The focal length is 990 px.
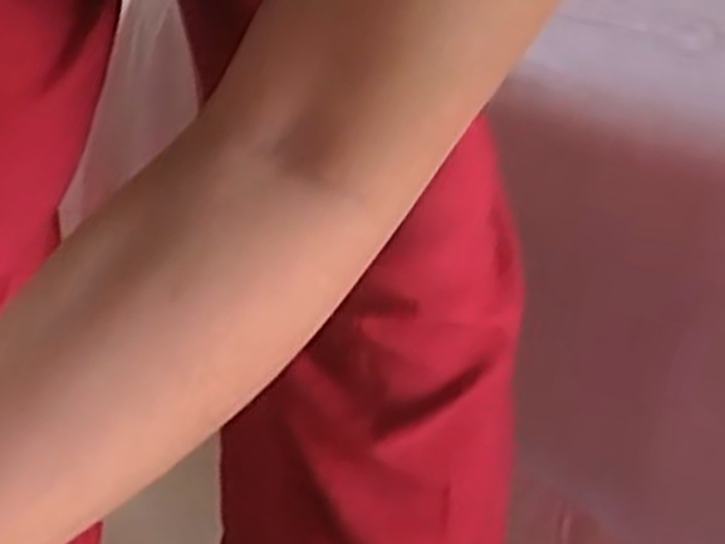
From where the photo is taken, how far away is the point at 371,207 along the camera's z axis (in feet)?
0.911

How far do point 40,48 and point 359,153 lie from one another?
28.0 centimetres

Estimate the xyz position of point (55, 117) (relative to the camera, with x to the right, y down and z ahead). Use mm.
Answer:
(-150, -76, 495)

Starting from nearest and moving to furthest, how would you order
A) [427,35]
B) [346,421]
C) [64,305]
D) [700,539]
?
[427,35]
[64,305]
[346,421]
[700,539]

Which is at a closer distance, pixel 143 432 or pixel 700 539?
pixel 143 432

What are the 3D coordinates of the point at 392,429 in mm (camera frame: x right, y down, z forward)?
(15, 77, 489)

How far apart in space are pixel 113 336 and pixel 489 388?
26.9 cm

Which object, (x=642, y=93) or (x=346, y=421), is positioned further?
(x=642, y=93)

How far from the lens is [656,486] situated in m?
0.682

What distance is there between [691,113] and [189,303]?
1.584ft

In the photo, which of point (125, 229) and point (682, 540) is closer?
point (125, 229)

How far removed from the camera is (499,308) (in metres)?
0.487

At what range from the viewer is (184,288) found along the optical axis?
0.874 feet

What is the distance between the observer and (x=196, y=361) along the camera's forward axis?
0.263 metres

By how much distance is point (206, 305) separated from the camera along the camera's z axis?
0.871 feet

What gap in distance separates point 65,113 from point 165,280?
26.3cm

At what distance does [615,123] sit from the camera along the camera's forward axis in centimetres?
68.2

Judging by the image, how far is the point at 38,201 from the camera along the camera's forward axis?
1.649 ft

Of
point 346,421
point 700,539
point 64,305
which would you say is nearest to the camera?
point 64,305

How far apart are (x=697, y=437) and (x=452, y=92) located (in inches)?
17.92

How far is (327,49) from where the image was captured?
0.262 meters

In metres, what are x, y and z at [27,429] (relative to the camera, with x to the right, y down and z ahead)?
(-0.084, 0.040, 0.257)

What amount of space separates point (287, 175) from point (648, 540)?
1.748ft
